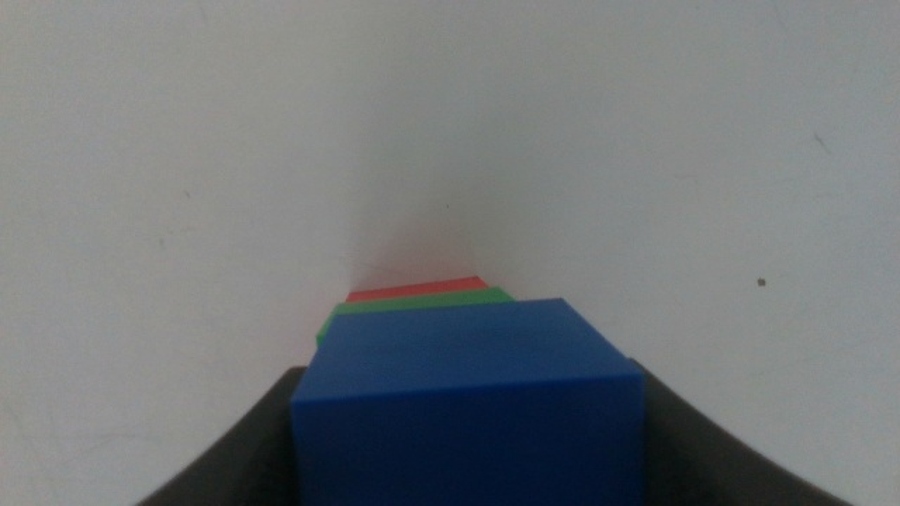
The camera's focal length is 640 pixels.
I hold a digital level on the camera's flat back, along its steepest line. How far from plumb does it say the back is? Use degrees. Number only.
84

